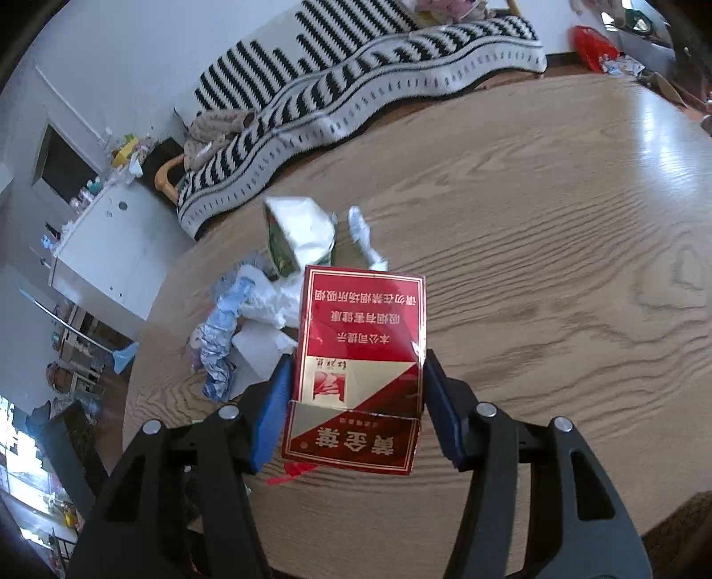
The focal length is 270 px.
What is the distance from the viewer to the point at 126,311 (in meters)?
1.020

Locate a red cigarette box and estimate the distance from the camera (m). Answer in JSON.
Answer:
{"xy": [361, 352], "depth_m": 0.112}

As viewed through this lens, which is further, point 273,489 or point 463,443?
point 273,489

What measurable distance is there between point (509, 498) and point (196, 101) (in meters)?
1.751

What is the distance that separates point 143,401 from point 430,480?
19.43 inches

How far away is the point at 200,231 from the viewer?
1061 millimetres

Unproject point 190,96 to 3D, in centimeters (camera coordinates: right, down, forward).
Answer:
(-93.5, -109.7, 101.5)

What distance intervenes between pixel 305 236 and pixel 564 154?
26.7 cm

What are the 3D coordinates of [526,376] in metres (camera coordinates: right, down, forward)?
(0.099, 0.049, 0.133)

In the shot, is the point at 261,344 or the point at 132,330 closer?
the point at 261,344

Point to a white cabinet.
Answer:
(107,250)

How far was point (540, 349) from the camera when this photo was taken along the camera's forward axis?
0.136 meters

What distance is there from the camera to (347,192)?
0.324 metres

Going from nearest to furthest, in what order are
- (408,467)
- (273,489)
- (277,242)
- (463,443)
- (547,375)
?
(463,443) → (408,467) → (547,375) → (273,489) → (277,242)

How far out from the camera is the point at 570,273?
5.72 inches

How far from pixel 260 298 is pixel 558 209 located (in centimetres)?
26.5

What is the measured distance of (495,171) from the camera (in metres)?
0.223

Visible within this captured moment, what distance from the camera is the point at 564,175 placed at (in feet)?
0.587

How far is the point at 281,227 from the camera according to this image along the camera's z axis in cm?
21.3
